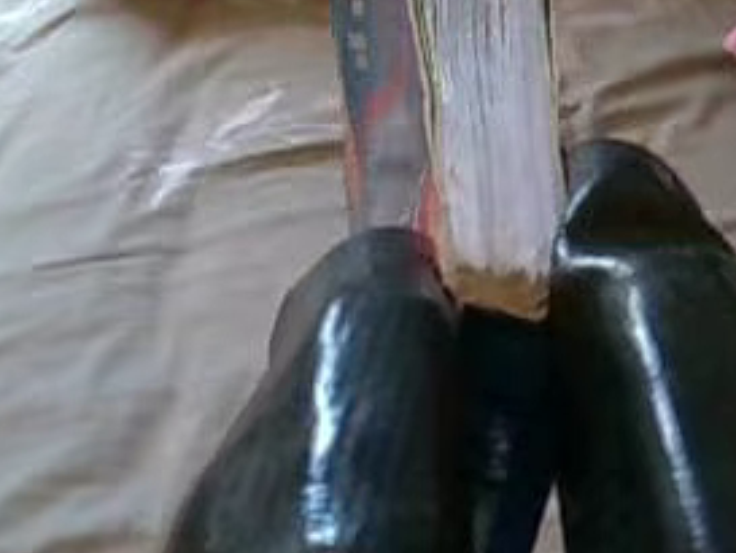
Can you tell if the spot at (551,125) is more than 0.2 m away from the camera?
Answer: no
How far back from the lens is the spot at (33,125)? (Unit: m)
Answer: 0.864 m
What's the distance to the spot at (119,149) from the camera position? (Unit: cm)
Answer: 82.2 cm
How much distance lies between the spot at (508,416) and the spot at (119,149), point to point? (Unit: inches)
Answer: 30.4 in
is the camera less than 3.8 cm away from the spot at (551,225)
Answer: no
